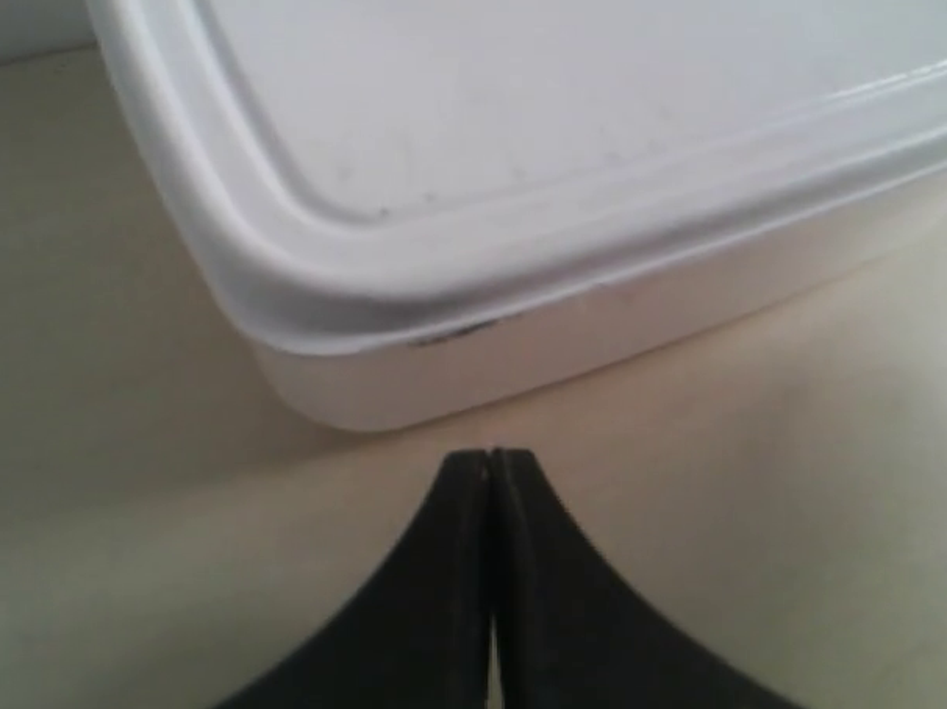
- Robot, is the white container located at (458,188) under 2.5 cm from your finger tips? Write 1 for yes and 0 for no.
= 0
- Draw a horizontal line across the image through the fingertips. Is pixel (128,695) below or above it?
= below
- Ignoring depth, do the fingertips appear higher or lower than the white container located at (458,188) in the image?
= lower
